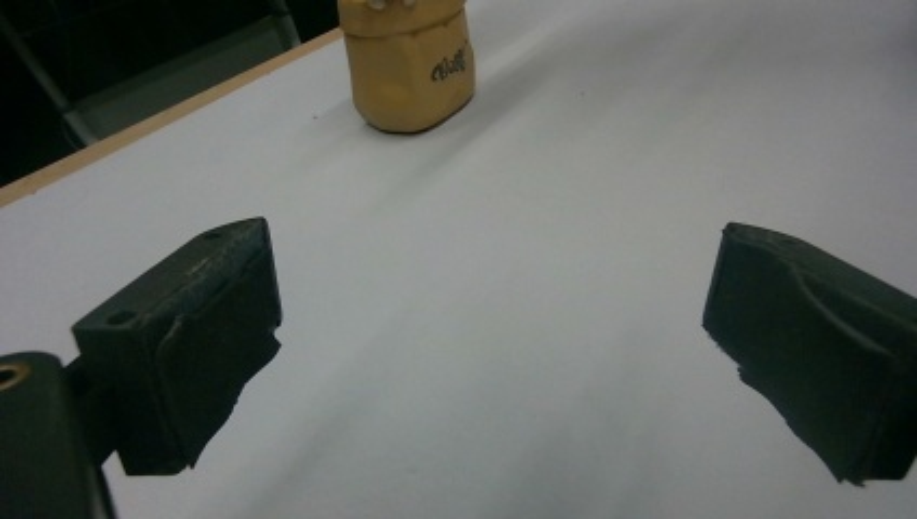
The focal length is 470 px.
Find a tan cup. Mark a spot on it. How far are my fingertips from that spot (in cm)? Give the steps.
Where the fingertips would meet: pixel (500, 268), depth ≈ 11.2 cm
Tan cup: pixel (405, 35), depth ≈ 26.0 cm
Forward = object depth − fingertip depth = 26.0 − 11.2 = 14.8 cm
Right of the fingertips ≈ -3.9 cm
Down from the fingertips ≈ -12.7 cm
Distance = √(forward² + right² + down²) = √(14.8² + (-3.9)² + (-12.7)²) = 19.9 cm
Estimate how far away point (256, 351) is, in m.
0.09
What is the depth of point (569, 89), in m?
0.31
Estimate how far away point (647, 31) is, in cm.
36.6
